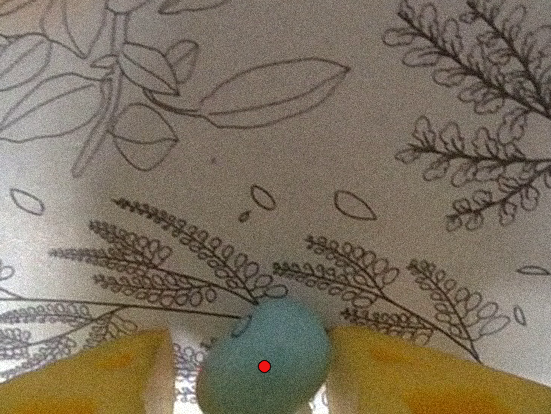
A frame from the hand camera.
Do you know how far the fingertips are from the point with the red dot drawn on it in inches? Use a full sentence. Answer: The separation between the fingertips and the point with the red dot drawn on it measures 0.4 inches.
